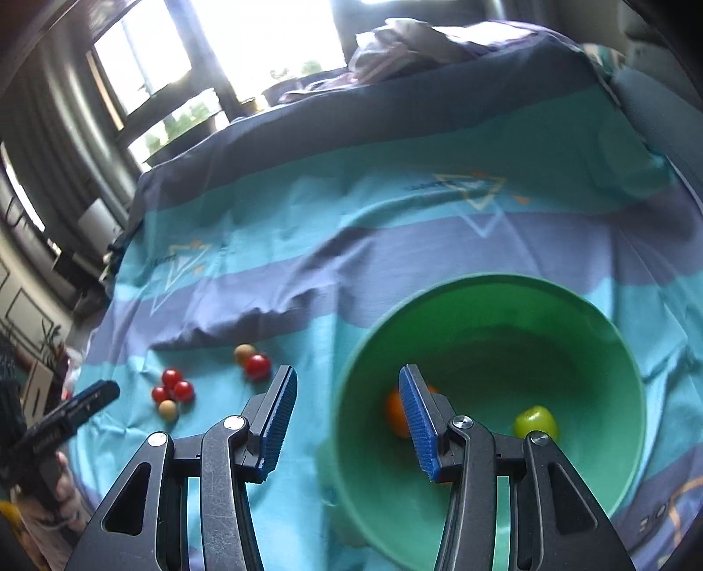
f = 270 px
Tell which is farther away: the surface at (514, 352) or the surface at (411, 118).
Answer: surface at (411, 118)
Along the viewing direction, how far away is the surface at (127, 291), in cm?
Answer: 48.0
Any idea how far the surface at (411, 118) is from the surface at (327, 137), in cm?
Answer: 17.4
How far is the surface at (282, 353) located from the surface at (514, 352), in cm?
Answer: 22.8
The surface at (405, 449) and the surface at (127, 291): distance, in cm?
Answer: 65.3
